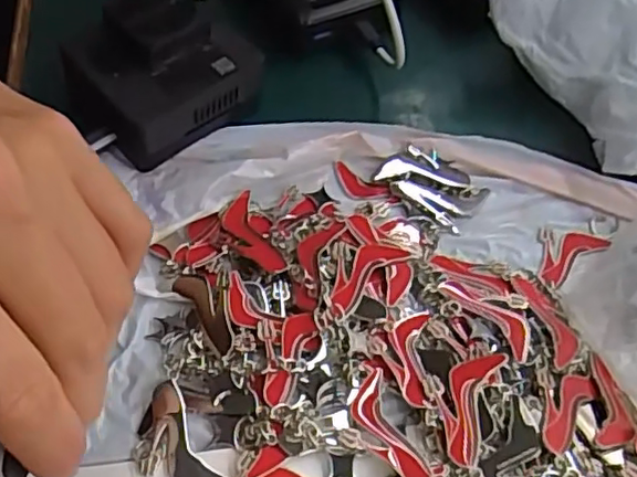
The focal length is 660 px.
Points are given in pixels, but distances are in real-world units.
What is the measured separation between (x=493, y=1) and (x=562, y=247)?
0.424 ft

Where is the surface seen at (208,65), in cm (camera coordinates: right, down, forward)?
(-5.4, -8.3, 32.4)

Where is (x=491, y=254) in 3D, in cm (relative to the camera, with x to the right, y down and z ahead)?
(7.8, 0.8, 31.6)

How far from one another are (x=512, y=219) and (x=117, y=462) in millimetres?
212

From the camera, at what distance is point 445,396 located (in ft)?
0.857

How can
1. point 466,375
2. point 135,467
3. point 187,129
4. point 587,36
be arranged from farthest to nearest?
point 587,36 → point 187,129 → point 466,375 → point 135,467

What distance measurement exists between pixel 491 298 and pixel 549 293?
0.028 m

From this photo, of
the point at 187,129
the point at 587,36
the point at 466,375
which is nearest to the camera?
the point at 466,375

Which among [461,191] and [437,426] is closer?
[437,426]

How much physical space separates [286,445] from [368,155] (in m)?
0.154

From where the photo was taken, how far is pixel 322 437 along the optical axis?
0.821 feet

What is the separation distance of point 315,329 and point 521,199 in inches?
5.18

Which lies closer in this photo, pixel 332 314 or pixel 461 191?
pixel 332 314

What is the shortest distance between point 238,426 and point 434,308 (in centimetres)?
10.0

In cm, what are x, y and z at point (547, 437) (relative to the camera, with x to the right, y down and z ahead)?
(8.5, 7.5, 25.4)

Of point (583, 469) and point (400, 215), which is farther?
point (400, 215)

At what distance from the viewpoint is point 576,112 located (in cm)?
35.6

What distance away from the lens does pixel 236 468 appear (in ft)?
0.791

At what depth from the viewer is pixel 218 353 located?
10.44 inches

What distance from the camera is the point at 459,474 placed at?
24.6cm

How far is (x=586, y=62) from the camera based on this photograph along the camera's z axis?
35.3cm

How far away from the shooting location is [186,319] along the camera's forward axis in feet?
0.907

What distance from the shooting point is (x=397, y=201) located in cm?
32.7
